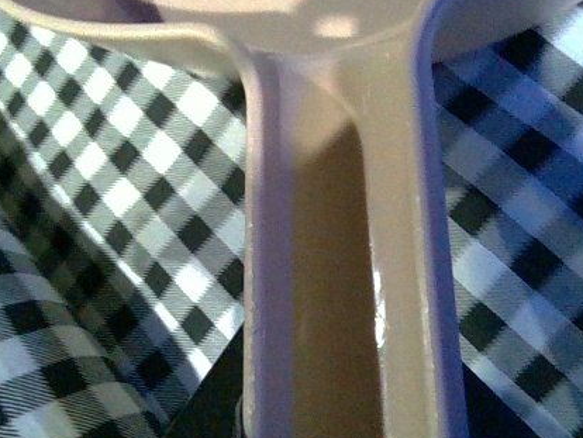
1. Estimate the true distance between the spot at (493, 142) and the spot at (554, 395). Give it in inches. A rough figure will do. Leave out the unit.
3
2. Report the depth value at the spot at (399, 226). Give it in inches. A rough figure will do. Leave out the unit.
3
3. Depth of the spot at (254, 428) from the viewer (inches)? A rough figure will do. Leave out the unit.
3
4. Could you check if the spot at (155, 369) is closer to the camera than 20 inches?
yes
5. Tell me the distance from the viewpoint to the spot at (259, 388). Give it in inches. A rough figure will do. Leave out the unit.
3
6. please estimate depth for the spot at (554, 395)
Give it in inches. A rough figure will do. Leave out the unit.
6
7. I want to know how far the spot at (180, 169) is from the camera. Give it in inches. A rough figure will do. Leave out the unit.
8
